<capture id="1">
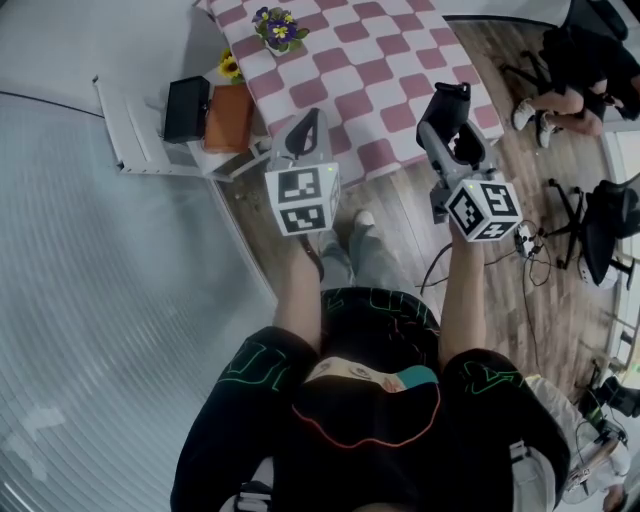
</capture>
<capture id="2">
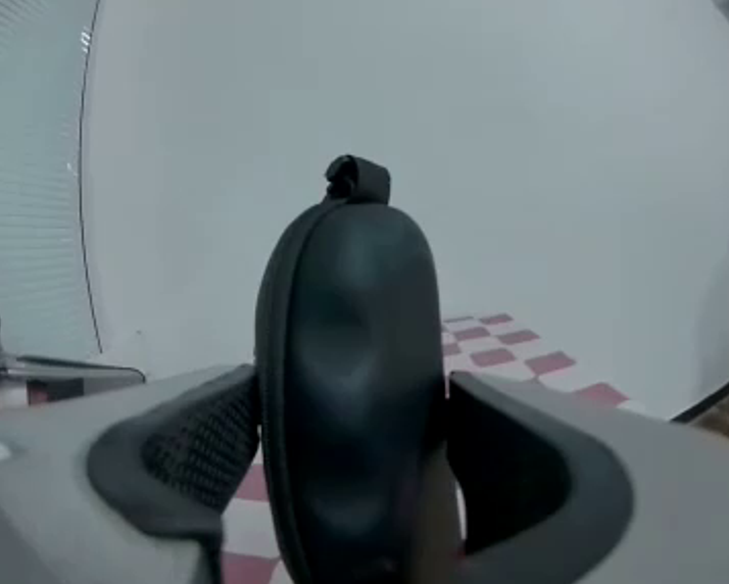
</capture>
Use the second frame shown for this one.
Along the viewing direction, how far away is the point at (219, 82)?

Close to 75.0cm.

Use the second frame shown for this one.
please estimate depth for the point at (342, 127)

78.1cm from the camera.

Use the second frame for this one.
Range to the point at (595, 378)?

Roughly 44.6cm from the viewpoint.

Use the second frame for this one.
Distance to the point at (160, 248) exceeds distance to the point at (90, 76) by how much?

Around 31.4cm, I think.

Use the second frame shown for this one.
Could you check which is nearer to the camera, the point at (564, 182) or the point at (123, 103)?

The point at (123, 103) is nearer the lens.

